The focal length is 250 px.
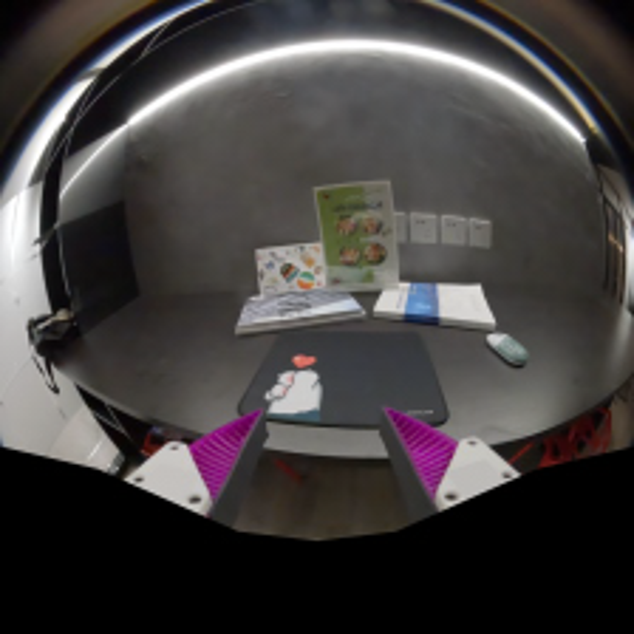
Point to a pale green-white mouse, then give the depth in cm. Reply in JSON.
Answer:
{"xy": [508, 349], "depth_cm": 36.0}

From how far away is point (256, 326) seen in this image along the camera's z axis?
54.8 cm

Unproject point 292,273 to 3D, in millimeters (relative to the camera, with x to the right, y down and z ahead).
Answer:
(-76, -134, 762)

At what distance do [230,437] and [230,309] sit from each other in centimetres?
62.1

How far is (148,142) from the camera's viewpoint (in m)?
0.651

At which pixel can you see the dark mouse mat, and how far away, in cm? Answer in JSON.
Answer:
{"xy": [341, 377], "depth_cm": 38.0}

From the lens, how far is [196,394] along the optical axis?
1.164 ft

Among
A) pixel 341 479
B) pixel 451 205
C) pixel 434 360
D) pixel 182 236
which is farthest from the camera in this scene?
pixel 341 479

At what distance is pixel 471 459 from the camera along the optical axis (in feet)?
0.242

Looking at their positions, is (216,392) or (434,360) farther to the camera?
(434,360)

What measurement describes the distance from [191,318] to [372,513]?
120.5 centimetres

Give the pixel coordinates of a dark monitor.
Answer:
[86,261]

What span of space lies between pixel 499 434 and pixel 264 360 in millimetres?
401

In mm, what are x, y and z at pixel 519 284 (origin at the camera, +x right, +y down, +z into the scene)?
(742, -117, 673)

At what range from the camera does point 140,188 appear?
74.4 cm

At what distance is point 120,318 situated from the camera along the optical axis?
28.24 inches

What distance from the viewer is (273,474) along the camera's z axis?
1.197 m

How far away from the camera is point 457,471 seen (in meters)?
0.070

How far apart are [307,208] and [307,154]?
17.8 centimetres

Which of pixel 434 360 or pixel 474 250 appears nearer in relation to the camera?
pixel 434 360
